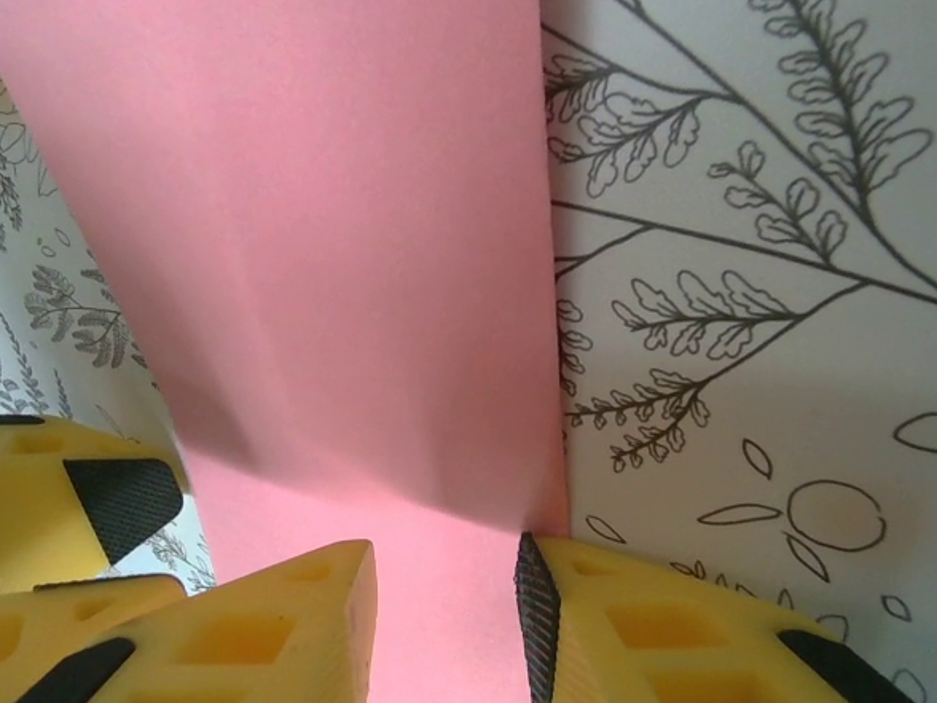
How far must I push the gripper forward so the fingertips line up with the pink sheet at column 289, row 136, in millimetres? ~19 millimetres
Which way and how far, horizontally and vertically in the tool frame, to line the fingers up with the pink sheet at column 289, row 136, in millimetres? left 22 millimetres, up 59 millimetres
